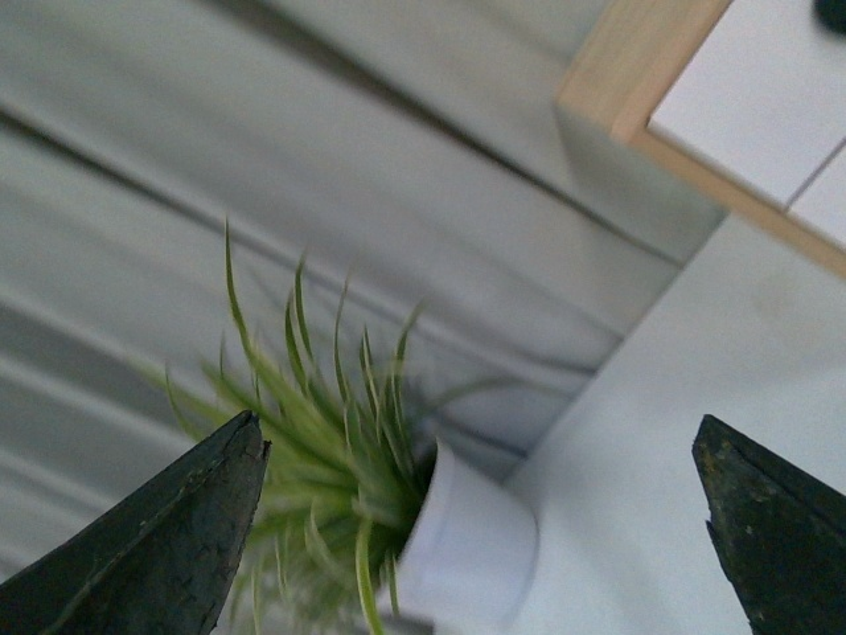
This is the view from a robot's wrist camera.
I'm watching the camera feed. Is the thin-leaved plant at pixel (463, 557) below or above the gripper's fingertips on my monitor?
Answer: The thin-leaved plant at pixel (463, 557) appears below the gripper's fingertips in the 2D image.
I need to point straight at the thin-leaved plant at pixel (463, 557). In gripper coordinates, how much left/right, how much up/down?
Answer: Go 0.030 metres to the right and 0.367 metres down.
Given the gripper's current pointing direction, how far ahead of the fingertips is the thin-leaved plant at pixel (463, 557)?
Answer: About 0.241 metres along the axis.
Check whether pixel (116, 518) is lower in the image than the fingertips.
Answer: Yes.
